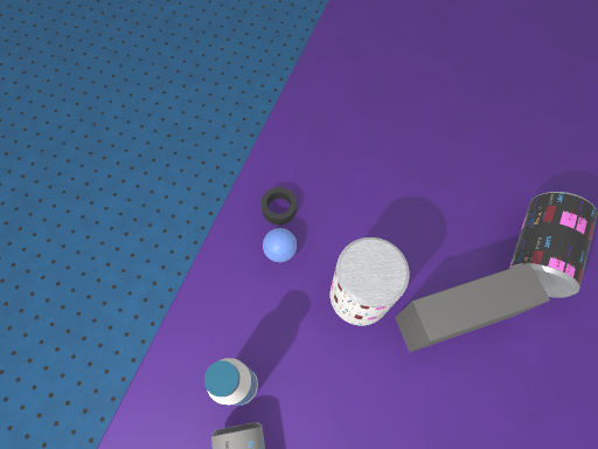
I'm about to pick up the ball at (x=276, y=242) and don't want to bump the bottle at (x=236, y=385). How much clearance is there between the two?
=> 127 mm
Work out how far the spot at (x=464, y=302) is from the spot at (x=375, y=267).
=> 99 mm
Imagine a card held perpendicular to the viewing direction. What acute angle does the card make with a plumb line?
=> 67°
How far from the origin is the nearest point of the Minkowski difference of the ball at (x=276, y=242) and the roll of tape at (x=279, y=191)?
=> 16 mm
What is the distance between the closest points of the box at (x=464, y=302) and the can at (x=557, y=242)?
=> 11 mm
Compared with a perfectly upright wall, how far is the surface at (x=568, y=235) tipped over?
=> 88°
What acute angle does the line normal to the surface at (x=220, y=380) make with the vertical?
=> 0°
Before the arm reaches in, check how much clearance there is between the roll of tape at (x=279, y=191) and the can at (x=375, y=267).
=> 97 mm
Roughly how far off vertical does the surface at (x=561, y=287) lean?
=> 0°
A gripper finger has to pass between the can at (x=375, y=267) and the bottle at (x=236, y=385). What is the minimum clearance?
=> 119 mm
